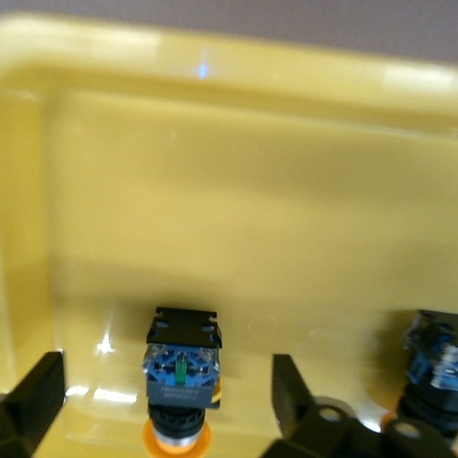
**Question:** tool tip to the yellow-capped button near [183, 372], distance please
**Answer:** Looks like 1.6cm.

